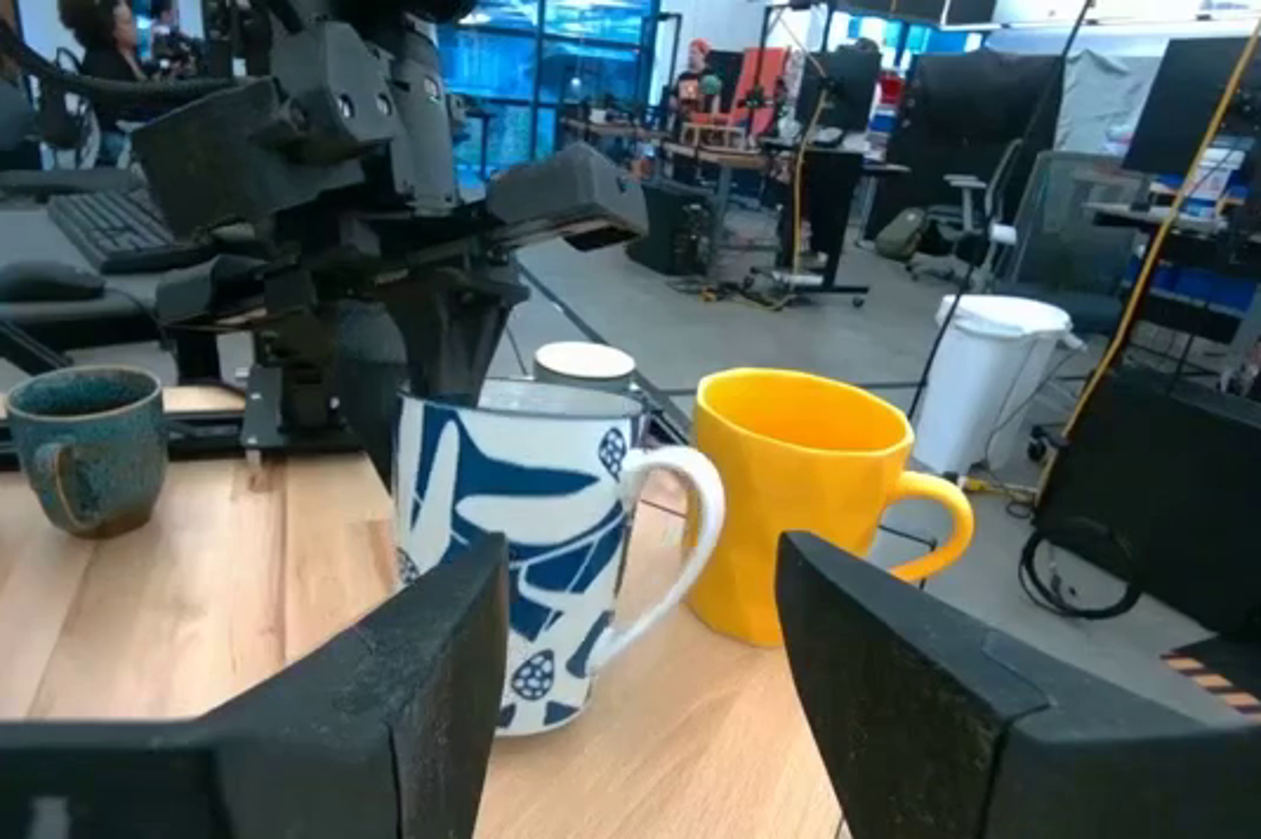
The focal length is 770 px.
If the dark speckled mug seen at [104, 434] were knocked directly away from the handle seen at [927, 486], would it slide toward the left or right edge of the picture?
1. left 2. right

1

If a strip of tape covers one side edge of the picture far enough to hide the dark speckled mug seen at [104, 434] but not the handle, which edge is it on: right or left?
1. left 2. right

1

